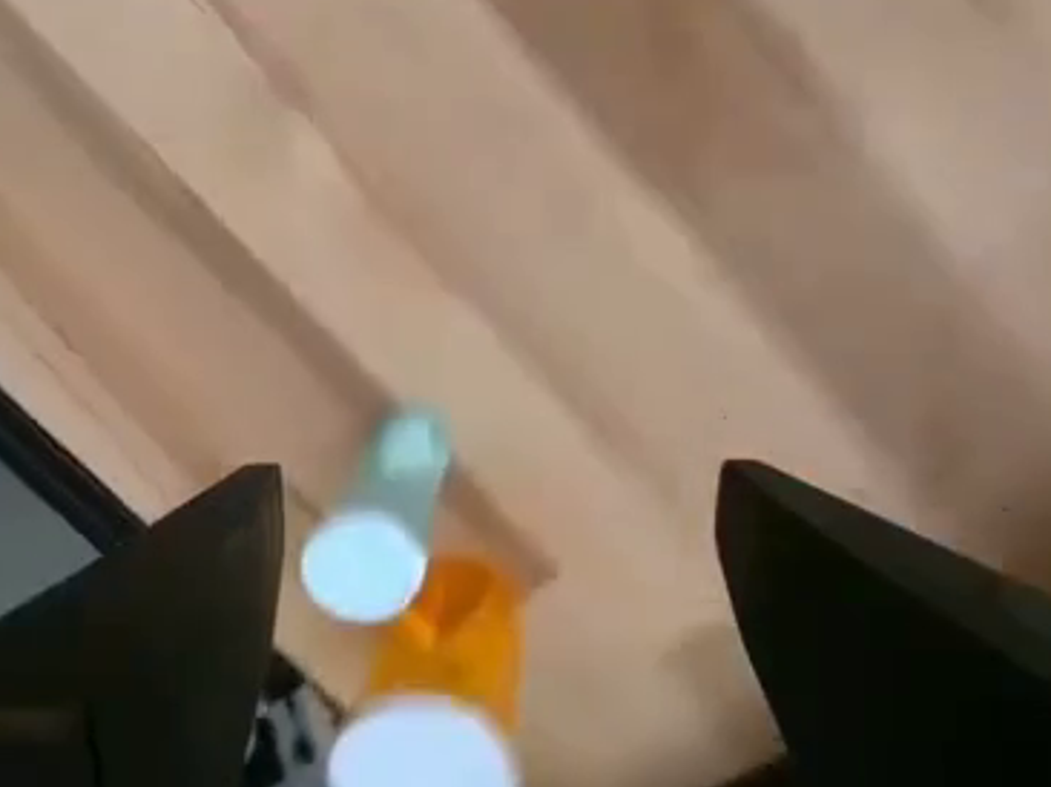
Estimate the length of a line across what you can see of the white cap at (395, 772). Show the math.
Actual size ≈ 4.6 cm
Edges: (328, 772), (515, 772)
Size in the image = 515 - 328 = 187 px
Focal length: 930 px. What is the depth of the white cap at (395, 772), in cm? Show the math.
Depth = focal length · actual size / size in the image = 930 · 4.6 / 187 = 22.9 cm
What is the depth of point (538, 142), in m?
0.223
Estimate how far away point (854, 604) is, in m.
0.077
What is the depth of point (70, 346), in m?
0.276
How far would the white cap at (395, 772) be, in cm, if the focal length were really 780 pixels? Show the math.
Depth = focal length · actual size / size in the image = 780 · 4.6 / 187 = 19.2 cm
